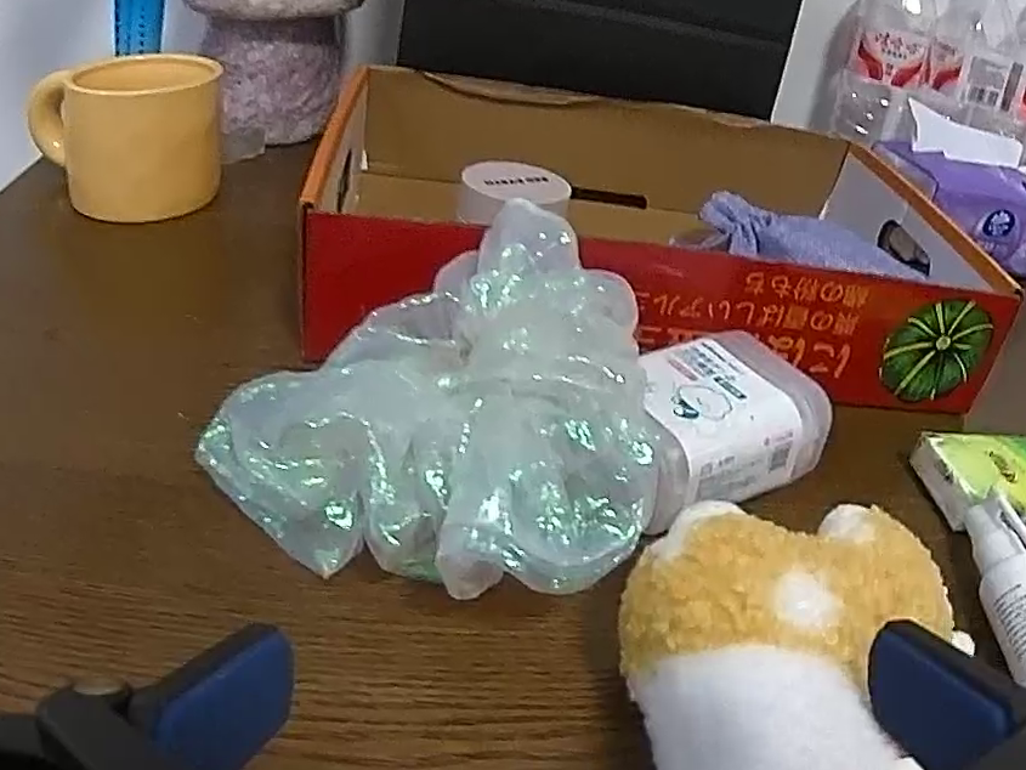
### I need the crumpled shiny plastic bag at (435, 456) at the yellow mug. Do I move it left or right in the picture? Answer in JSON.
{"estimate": "left"}

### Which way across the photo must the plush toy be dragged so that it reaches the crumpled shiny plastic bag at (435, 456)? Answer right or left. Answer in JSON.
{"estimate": "left"}

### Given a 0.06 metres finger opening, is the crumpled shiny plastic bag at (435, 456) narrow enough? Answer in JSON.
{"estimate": false}

